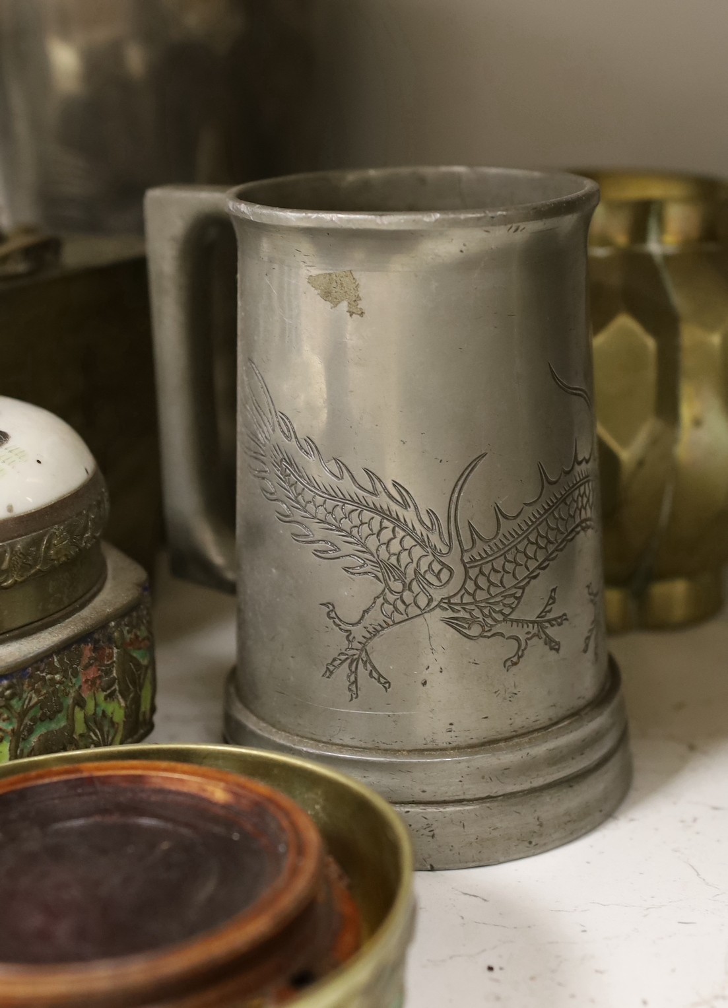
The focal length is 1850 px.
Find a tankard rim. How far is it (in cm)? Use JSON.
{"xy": [479, 214], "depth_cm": 37.7}
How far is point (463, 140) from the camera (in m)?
0.593
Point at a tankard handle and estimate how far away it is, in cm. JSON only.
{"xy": [187, 382], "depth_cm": 45.2}
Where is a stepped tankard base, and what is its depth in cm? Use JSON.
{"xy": [482, 782], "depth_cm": 40.9}
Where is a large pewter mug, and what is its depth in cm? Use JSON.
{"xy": [403, 490], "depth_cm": 39.3}
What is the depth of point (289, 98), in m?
0.535
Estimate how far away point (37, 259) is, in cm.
47.7
